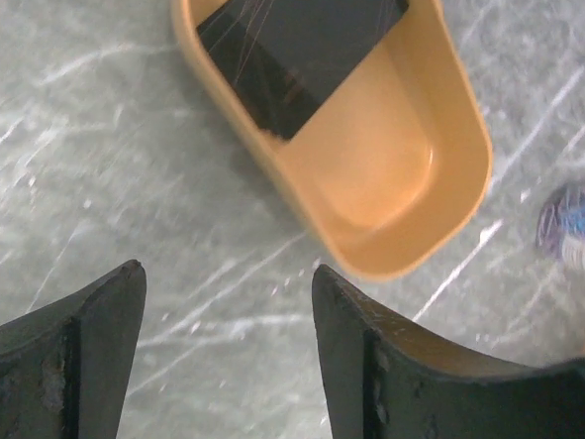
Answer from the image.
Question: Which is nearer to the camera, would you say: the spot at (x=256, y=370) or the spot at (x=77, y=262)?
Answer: The spot at (x=77, y=262).

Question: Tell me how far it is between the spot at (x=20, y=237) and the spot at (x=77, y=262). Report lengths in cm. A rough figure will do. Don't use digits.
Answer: Three centimetres.

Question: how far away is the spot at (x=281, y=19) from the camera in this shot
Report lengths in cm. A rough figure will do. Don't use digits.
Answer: Eighteen centimetres.

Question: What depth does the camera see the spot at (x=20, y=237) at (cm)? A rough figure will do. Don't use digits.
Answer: Nineteen centimetres.

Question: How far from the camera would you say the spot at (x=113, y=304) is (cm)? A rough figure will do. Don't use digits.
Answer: Eleven centimetres.

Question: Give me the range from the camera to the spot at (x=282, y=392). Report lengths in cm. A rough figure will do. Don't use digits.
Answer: Twenty-nine centimetres.

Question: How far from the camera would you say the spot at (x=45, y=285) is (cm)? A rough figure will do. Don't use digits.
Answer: Twenty centimetres.

